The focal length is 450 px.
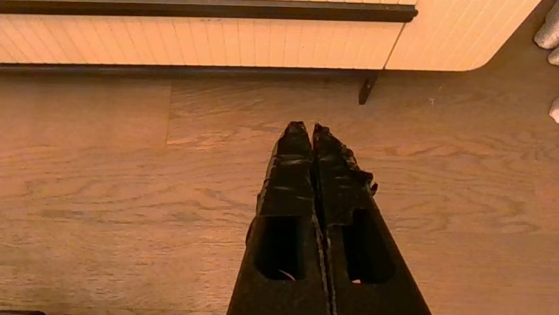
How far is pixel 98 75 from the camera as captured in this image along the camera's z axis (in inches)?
29.02

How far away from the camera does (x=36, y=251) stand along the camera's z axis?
2.024 feet

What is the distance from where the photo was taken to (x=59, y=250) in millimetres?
622

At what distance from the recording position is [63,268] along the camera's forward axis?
61.4 cm

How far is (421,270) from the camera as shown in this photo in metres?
0.693
